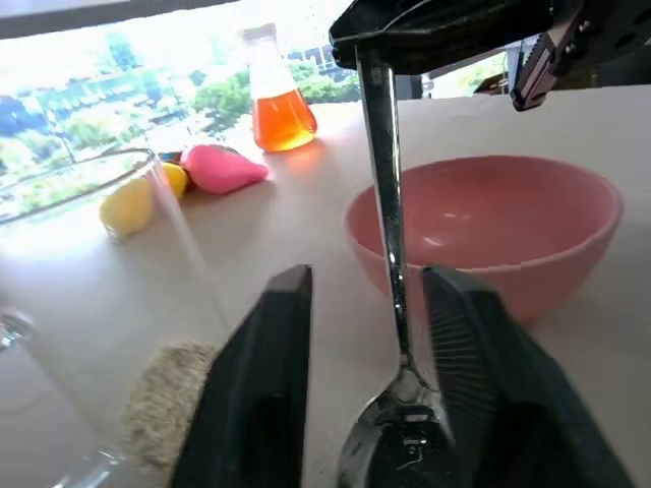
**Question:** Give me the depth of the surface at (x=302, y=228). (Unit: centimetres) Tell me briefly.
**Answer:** The surface at (x=302, y=228) lies at roughly 34.7 cm from the camera.

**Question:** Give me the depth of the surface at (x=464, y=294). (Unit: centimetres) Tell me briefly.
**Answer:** The surface at (x=464, y=294) lies at roughly 7.9 cm from the camera.

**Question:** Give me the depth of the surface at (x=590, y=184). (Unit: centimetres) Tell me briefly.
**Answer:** The surface at (x=590, y=184) lies at roughly 18.1 cm from the camera.

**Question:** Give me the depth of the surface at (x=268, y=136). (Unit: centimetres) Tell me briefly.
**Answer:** The surface at (x=268, y=136) lies at roughly 57.3 cm from the camera.

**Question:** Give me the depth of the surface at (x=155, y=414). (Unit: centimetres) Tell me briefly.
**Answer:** The surface at (x=155, y=414) lies at roughly 14.5 cm from the camera.

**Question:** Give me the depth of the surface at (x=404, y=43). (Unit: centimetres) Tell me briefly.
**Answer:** The surface at (x=404, y=43) lies at roughly 9.8 cm from the camera.

